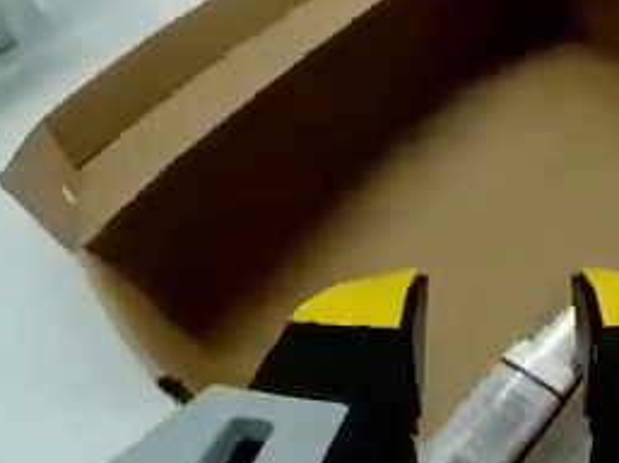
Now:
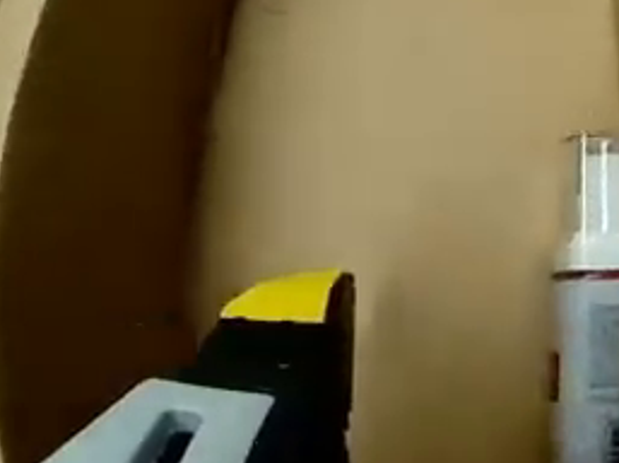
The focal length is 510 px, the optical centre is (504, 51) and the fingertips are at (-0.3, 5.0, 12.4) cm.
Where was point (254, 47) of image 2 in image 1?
[419, 154]
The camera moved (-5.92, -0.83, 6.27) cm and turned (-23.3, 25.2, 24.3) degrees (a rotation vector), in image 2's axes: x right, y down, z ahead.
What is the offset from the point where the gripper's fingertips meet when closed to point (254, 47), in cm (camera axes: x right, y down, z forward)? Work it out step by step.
Match in image 1: (419, 154)
Lens distortion: too large to triangulate
Estimated depth ≈ 16.9 cm
Right of the camera ≈ -9.1 cm
Down from the camera ≈ -0.2 cm
Offset = (right, down, depth) - fingertips = (-9.1, -0.2, 16.9) - (-0.3, 5.0, 12.4) = (-8.8, -5.2, 4.5) cm
Between the fingers? no
